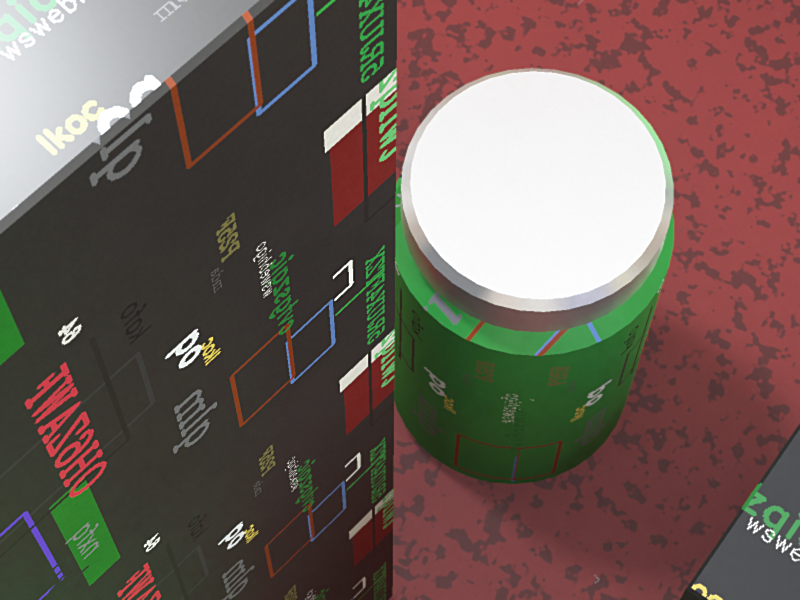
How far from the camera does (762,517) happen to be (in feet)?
1.387

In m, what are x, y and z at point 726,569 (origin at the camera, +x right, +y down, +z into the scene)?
(0.070, 0.058, 0.418)

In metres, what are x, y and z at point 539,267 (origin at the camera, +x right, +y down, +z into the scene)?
(0.029, -0.007, 0.404)

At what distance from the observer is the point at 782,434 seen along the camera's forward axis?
1.674ft

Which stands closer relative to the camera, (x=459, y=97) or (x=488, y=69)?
(x=459, y=97)

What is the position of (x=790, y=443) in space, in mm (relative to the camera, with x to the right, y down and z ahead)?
(86, 32, 430)

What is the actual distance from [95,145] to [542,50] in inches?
14.33

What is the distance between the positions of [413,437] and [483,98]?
0.395ft

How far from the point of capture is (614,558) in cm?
49.6

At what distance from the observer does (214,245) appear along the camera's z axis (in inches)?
9.69

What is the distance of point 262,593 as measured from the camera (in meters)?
0.388

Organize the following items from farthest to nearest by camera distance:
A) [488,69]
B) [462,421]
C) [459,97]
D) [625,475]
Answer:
1. [488,69]
2. [625,475]
3. [462,421]
4. [459,97]

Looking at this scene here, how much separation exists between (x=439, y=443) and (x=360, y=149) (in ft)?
0.766

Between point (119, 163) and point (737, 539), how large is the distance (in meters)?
0.244

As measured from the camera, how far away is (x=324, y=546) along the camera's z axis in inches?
15.76

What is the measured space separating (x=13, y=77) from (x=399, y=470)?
12.16 inches

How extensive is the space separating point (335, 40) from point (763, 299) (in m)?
0.314

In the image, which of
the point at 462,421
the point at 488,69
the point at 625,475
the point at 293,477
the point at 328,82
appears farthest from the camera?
the point at 488,69

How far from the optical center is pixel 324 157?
0.254 m

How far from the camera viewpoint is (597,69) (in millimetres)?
554

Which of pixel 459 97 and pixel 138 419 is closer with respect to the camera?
pixel 138 419

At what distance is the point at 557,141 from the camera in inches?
16.38
